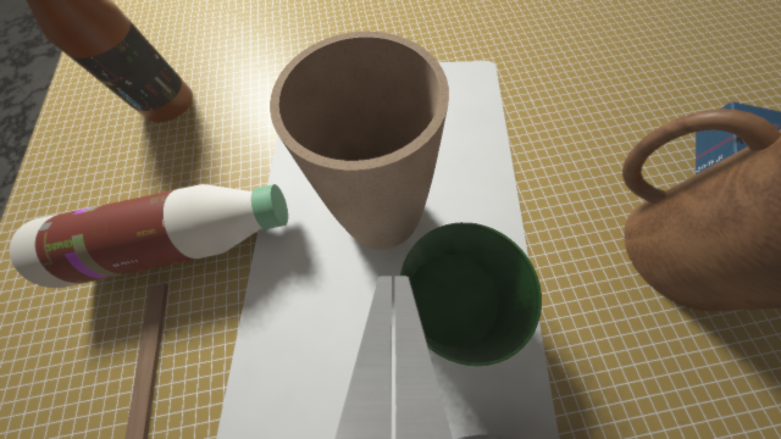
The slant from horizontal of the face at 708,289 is 90°.
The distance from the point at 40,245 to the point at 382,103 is 22.1 cm.
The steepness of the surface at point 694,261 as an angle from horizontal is 90°.
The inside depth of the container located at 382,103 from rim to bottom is 11.3 cm.
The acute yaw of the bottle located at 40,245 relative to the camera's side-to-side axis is 12°.
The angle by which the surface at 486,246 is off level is 86°.
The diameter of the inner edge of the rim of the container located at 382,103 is 6.2 cm.
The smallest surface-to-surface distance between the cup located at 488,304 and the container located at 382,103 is 1.3 cm.
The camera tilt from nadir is 22°.
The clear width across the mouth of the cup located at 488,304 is 6.7 cm.
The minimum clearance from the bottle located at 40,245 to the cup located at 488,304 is 9.2 cm.
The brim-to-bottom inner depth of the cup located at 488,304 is 5.1 cm.
